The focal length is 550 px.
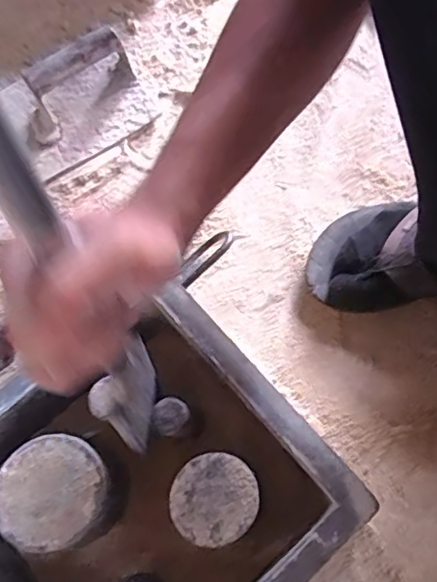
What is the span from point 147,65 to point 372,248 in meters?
0.37

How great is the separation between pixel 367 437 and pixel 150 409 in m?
0.21

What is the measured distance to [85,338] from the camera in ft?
0.89

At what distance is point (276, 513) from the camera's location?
42.4 cm

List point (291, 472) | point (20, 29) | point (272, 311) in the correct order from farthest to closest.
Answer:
point (20, 29)
point (272, 311)
point (291, 472)

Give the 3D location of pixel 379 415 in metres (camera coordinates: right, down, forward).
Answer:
(0.151, 0.117, 0.493)

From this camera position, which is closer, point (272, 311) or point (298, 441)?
point (298, 441)

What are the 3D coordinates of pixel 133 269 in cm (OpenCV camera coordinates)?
(-3.8, -1.0, 26.4)

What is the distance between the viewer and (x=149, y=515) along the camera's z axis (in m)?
0.43

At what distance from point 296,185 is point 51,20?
38.3 centimetres

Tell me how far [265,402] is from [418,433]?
18.3 centimetres

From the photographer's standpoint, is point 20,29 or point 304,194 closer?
point 304,194

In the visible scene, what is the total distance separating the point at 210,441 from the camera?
447 millimetres

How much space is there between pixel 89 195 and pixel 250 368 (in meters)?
0.31

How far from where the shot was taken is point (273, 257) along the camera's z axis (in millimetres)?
567

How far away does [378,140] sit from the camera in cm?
60.9

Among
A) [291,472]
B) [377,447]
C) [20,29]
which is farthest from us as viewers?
[20,29]

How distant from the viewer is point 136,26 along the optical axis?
2.297ft

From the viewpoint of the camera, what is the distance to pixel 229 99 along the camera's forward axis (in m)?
0.33

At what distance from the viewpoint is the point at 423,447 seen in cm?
47.6

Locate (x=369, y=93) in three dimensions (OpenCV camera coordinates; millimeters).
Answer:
(182, -234, 633)

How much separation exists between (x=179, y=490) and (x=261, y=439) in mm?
90
